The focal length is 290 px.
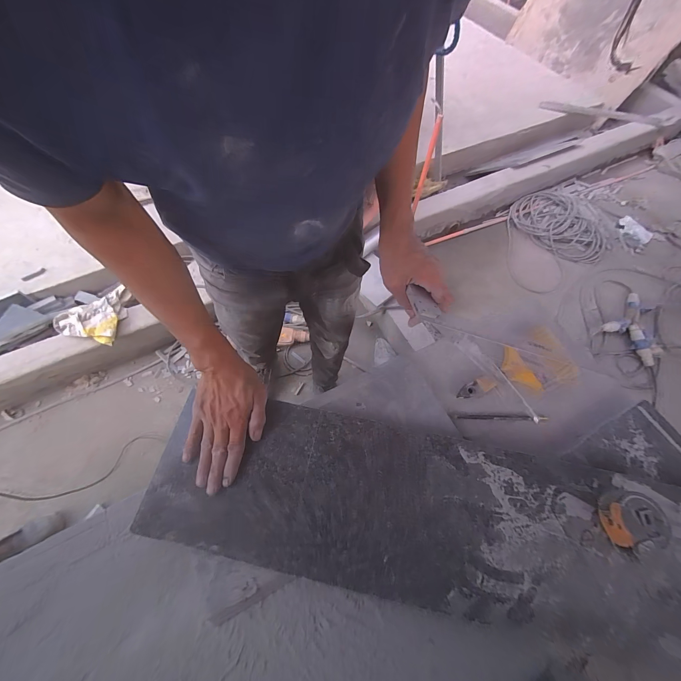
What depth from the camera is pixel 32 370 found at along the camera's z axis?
1.160 m

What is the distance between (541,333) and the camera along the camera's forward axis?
1.918 ft

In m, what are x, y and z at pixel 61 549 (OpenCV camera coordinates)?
(-0.405, 0.304, 0.424)

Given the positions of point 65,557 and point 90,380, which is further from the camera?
point 90,380

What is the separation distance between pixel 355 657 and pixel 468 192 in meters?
2.058

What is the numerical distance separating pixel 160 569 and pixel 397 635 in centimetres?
34.4

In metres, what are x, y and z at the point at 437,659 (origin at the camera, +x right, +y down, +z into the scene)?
(0.129, 0.424, 0.387)

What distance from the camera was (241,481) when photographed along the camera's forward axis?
0.429 m

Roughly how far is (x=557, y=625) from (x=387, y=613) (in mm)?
210

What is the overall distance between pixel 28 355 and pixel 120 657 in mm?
1292

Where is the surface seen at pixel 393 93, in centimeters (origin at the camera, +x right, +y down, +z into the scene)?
(3.9, -18.3, 21.5)

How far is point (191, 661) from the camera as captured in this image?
1.236 feet

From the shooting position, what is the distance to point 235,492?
42.5cm

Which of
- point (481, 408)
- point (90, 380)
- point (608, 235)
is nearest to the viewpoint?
point (481, 408)

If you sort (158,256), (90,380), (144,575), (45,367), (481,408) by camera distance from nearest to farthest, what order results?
(158,256)
(144,575)
(481,408)
(45,367)
(90,380)

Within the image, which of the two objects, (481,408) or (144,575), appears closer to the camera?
(144,575)

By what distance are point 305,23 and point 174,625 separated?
63.7 centimetres

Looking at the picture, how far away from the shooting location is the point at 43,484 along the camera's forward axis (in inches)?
44.29

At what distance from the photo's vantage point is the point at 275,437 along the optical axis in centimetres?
45.4

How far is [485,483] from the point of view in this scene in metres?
0.438

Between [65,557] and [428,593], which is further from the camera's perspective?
[65,557]

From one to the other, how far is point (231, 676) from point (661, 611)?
0.559 meters

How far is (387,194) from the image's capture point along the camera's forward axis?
39.9cm
